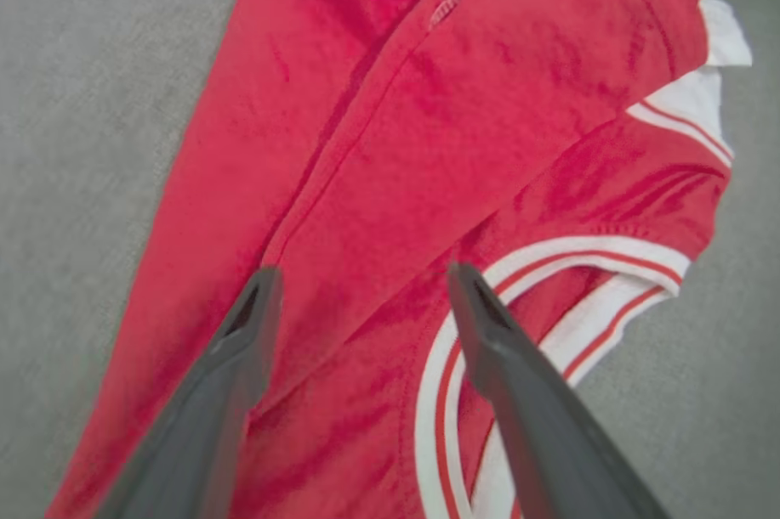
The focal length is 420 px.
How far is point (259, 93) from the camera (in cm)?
19.3
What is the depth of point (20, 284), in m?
0.17
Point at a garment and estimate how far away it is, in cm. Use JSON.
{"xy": [418, 137], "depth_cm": 19.7}
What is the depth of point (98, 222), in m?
0.19
